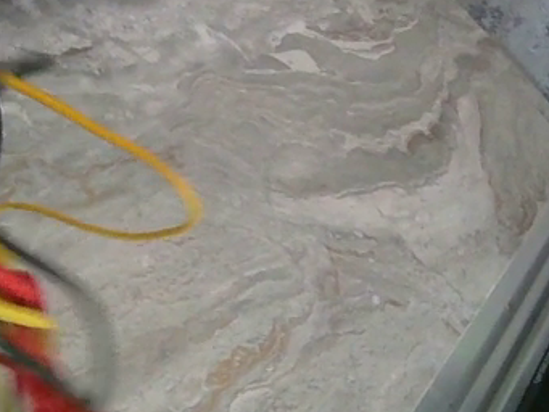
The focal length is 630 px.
**Do you need to move left to be aligned with the aluminium rail at (507, 324)?**
No

**Tell me the along-axis distance from the gripper's tips to the aluminium rail at (507, 324).**
25.1cm

